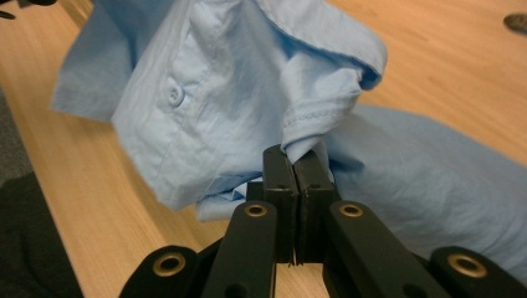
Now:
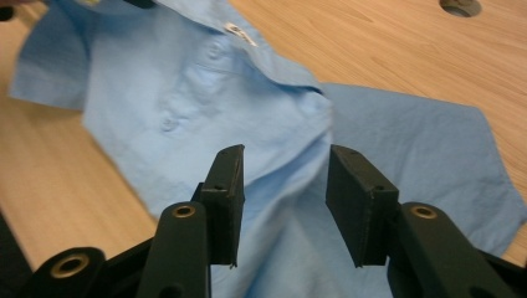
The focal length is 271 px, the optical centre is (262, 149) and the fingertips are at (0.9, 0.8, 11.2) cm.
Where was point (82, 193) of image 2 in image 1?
[126, 200]
